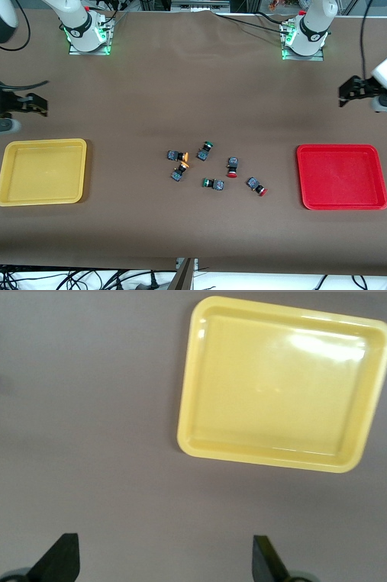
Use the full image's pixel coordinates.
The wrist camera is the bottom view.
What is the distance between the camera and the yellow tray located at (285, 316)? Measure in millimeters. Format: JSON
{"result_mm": 469}

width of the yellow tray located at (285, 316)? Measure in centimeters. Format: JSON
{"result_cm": 33.7}

